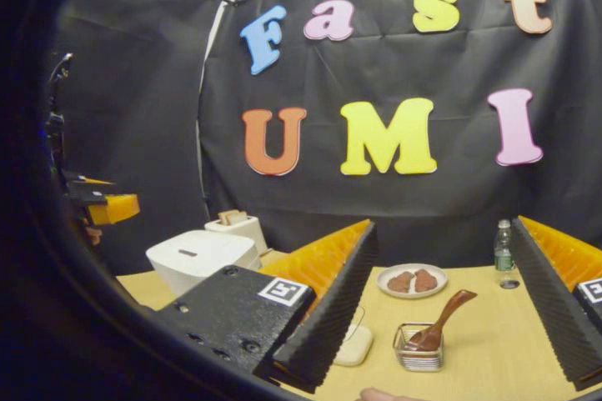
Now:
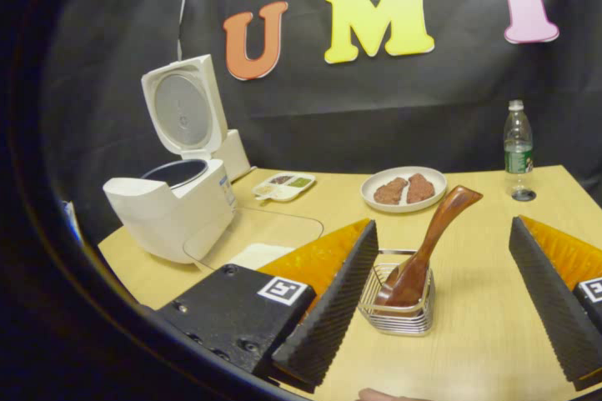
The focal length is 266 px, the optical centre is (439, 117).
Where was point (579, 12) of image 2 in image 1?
[563, 128]
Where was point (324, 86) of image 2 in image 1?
[340, 192]
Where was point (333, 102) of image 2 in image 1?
[347, 206]
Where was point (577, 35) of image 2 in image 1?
[560, 149]
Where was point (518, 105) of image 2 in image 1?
[505, 224]
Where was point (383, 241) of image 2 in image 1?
[402, 317]
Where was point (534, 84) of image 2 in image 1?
[522, 196]
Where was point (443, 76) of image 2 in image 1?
[445, 193]
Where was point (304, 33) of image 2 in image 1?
[322, 143]
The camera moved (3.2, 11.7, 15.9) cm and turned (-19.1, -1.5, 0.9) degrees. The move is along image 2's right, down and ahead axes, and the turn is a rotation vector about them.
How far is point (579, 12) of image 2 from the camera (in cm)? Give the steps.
Same point in image 1: (563, 128)
Lens distortion: too large to triangulate
Depth ≈ 66.9 cm
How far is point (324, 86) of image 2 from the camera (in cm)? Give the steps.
Same point in image 1: (340, 192)
Lens distortion: too large to triangulate
Depth ≈ 77.2 cm
